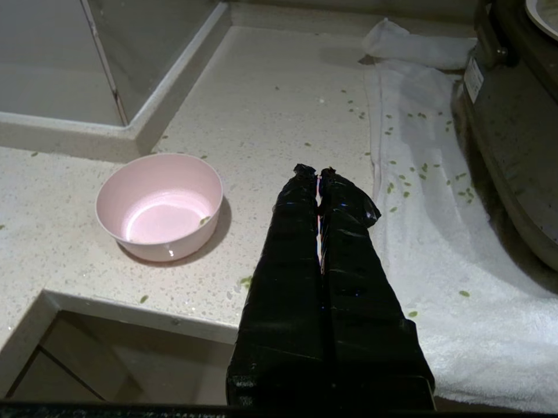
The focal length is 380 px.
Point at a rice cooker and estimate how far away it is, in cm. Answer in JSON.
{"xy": [557, 77], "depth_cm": 29.8}
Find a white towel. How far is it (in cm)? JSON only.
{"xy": [533, 340], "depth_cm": 32.8}
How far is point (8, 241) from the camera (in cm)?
39.4
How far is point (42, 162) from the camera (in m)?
0.46
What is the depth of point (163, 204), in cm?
41.7
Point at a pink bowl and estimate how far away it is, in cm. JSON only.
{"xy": [158, 199], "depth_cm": 41.7}
